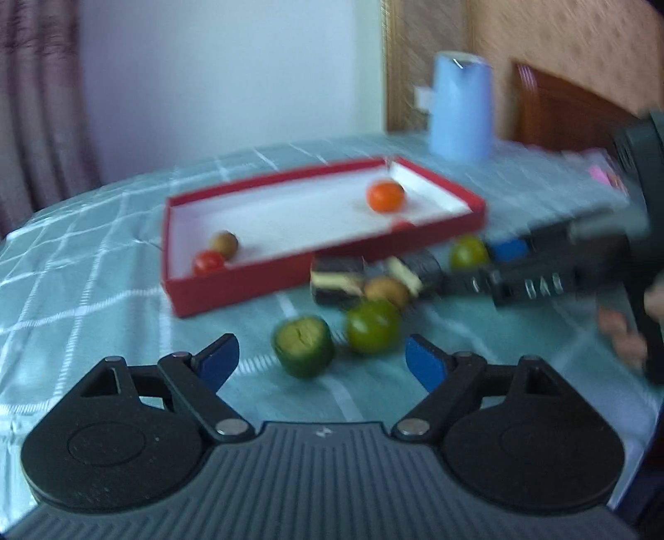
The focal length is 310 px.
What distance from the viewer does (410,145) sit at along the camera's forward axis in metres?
0.677

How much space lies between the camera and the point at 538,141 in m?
1.054

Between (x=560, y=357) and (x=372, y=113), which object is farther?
(x=372, y=113)

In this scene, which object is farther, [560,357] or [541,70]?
[541,70]

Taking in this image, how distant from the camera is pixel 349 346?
0.185m

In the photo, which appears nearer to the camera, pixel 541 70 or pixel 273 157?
pixel 273 157

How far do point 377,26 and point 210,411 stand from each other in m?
1.288

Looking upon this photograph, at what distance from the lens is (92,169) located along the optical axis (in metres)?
1.021

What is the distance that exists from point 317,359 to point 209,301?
0.099 meters

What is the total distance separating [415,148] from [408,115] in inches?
20.50

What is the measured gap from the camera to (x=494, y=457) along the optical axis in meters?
0.045

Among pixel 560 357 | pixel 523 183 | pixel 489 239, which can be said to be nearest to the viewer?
pixel 560 357

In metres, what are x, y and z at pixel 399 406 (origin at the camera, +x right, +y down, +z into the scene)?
(0.039, 0.074, 0.145)

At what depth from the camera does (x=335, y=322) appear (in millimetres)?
206

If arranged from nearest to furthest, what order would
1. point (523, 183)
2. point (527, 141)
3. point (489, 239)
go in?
point (489, 239) → point (523, 183) → point (527, 141)

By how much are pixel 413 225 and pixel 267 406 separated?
185mm

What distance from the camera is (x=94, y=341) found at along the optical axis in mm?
184

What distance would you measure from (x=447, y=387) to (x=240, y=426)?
5.5 centimetres

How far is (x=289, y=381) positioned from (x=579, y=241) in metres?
0.193

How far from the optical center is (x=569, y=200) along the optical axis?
0.410 meters

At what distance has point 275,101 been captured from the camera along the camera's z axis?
107.2cm

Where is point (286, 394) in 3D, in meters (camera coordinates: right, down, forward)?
(-0.020, 0.071, 0.157)

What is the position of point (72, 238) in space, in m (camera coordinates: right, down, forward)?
(-0.361, -0.036, 0.336)
